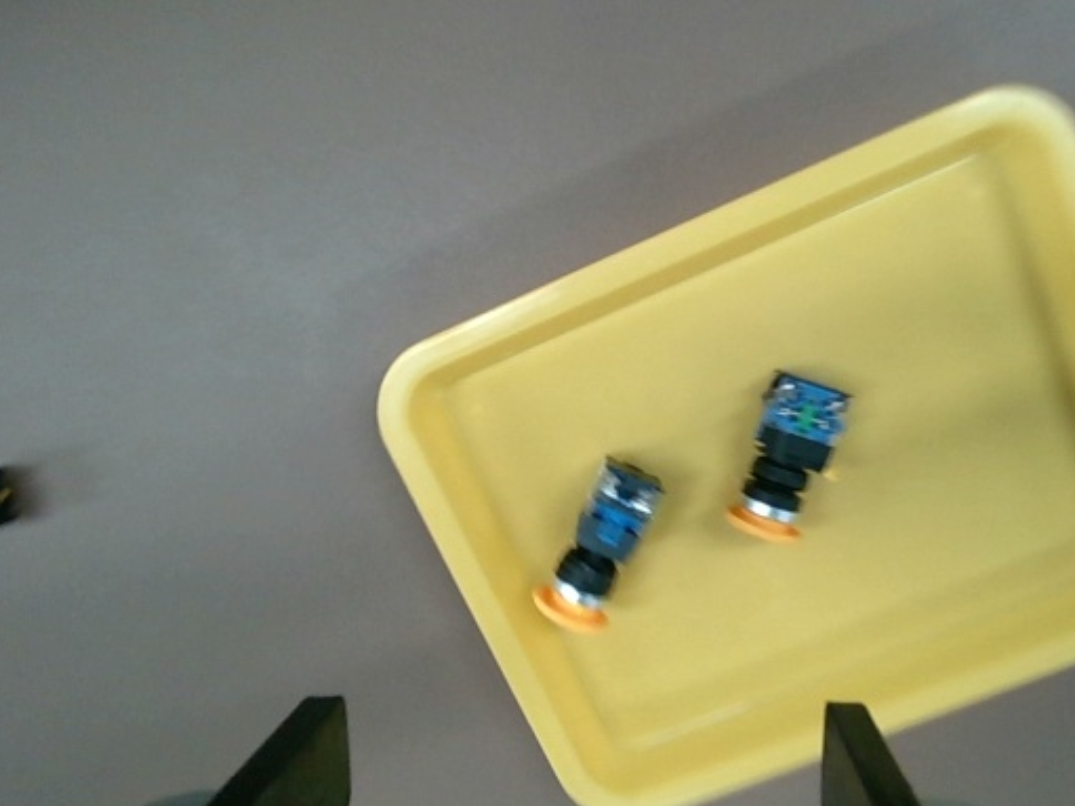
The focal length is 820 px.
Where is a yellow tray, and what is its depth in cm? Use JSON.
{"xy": [981, 213], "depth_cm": 37.4}
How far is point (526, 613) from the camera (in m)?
0.41
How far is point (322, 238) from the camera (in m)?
0.39
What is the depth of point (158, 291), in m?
0.39
